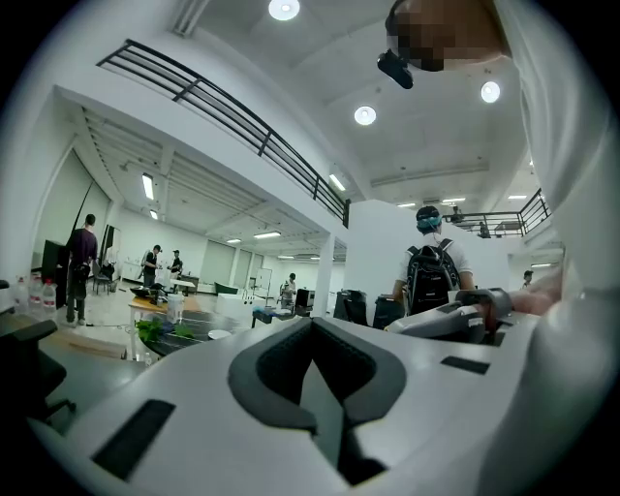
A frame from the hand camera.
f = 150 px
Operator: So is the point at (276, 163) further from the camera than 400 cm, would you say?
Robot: no
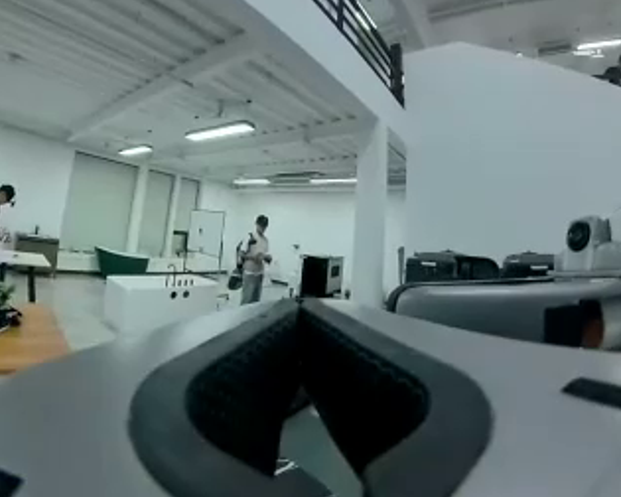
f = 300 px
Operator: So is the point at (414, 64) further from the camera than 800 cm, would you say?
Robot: no
